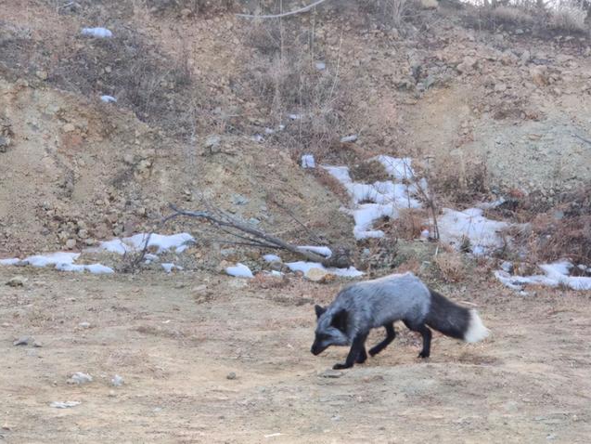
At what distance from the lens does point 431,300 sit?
825 cm

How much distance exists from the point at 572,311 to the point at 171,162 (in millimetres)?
7220

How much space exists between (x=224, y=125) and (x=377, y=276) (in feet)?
16.1

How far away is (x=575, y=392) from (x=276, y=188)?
7975mm

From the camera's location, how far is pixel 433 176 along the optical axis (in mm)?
15408

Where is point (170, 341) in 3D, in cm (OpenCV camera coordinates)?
(-136, 129, 868)

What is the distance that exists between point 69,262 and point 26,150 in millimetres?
2800

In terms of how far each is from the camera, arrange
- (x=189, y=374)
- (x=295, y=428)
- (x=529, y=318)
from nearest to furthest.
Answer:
(x=295, y=428) → (x=189, y=374) → (x=529, y=318)

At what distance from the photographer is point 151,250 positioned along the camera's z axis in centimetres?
1233

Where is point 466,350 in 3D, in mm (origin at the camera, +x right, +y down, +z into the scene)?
(1803, 1357, 8454)

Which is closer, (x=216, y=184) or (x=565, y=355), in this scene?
(x=565, y=355)

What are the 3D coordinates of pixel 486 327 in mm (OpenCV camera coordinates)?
(2249, 1239, 9415)

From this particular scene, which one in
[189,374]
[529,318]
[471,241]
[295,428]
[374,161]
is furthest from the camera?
[374,161]

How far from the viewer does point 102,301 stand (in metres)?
10.3

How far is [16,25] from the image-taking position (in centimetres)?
1577

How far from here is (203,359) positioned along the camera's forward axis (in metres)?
8.03

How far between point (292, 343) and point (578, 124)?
1018cm

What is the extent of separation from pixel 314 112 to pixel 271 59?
7.34 feet

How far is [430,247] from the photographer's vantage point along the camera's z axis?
12.6 meters

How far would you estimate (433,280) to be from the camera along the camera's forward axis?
11.8 m

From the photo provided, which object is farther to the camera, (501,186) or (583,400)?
(501,186)

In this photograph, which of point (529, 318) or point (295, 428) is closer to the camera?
point (295, 428)

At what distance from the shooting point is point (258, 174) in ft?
46.6
